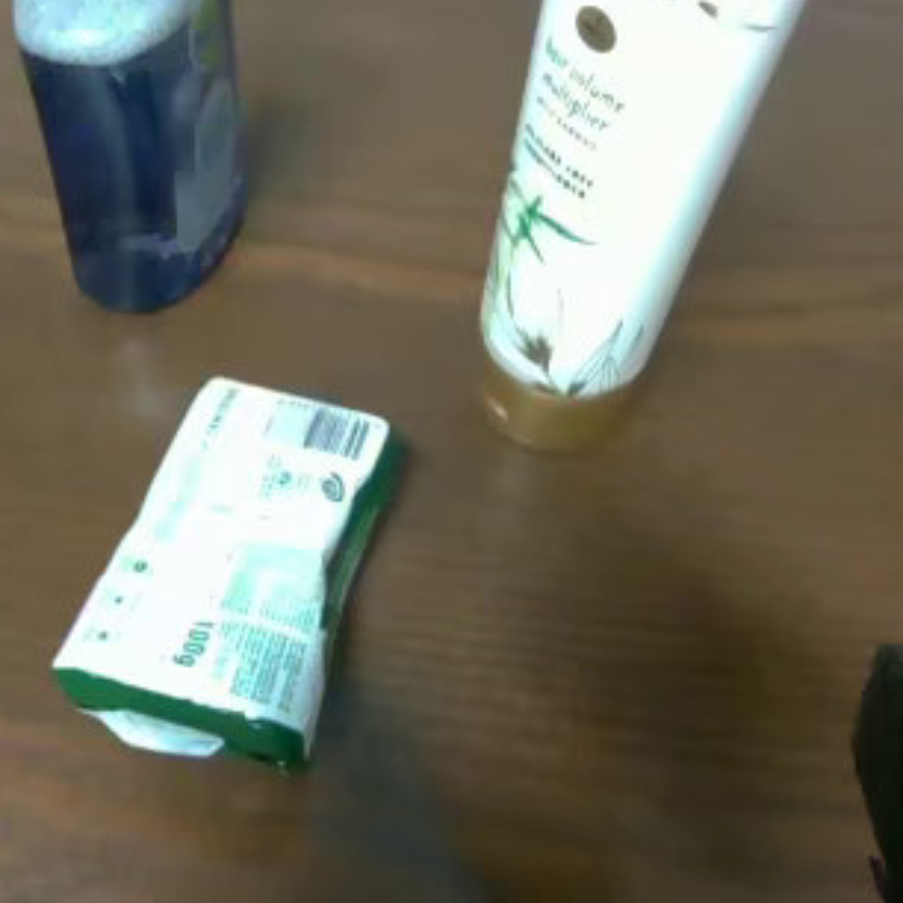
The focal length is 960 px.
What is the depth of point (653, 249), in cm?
21.9
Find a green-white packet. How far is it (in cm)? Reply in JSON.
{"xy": [196, 650], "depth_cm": 19.7}
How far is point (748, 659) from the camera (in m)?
0.237
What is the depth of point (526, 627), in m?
0.239
